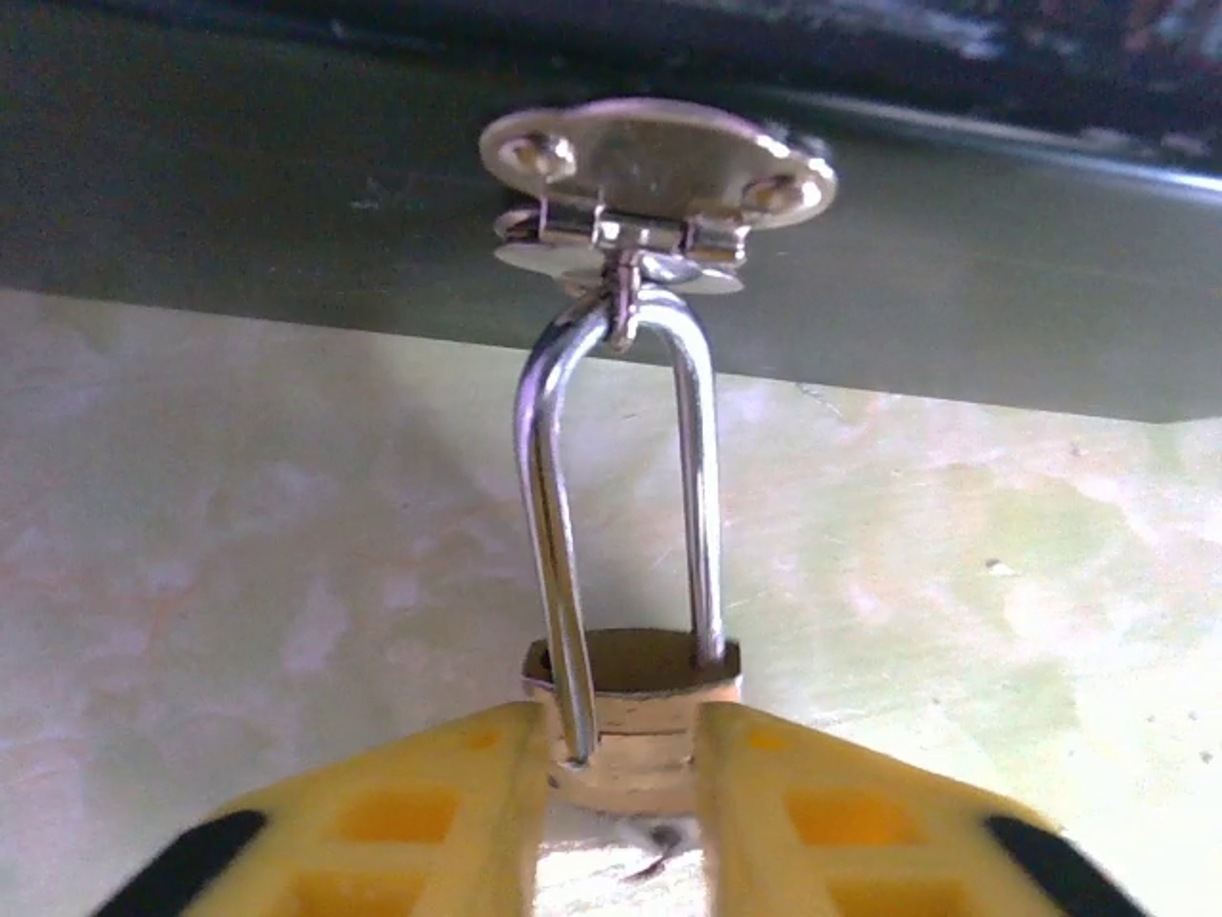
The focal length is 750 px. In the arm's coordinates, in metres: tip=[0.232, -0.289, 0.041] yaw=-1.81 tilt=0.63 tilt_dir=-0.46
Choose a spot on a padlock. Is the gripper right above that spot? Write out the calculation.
Padlock: pixel (631, 673)
Where the gripper would land: (619, 692)
Offset right in the picture ~ 0.002 m
Offset up in the picture ~ 0.001 m
Picture right, in the arm's axes = (cos(yaw), sin(yaw)) = (cos(-1.81), sin(-1.81)) = (-0.237, -0.972)
Picture up, in the arm's axes = (-sin(yaw), cos(yaw)) = (0.972, -0.237)
Move = offset right * picture right + offset up * picture up = 0.002 * (-0.237, -0.972) + 0.001 * (0.972, -0.237) = (0.000, -0.002) m
Target = tip + move = (0.232, -0.289) + (0.000, -0.002) = (0.232, -0.291) m
Length of the move = sqrt(0.000**2 + (-0.002)**2) = 0.002 m
Lined up (within 0.02 m)? 0.002 < 0.02, so yes
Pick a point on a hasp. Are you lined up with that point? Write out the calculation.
Hasp: pixel (659, 170)
Where the gripper would land: (619, 692)
Offset right in the picture ~ -0.004 m
Offset up in the picture ~ 0.047 m
Picture right, in the arm's axes = (cos(yaw), sin(yaw)) = (cos(-1.81), sin(-1.81)) = (-0.237, -0.972)
Picture up, in the arm's axes = (-sin(yaw), cos(yaw)) = (0.972, -0.237)
Move = offset right * picture right + offset up * picture up = -0.004 * (-0.237, -0.972) + 0.047 * (0.972, -0.237) = (0.047, -0.007) m
Target = tip + move = (0.232, -0.289) + (0.047, -0.007) = (0.279, -0.296) m
Length of the move = sqrt(0.047**2 + (-0.007)**2) = 0.048 m
Lined up (within 0.02 m)? 0.048 >= 0.02, so no
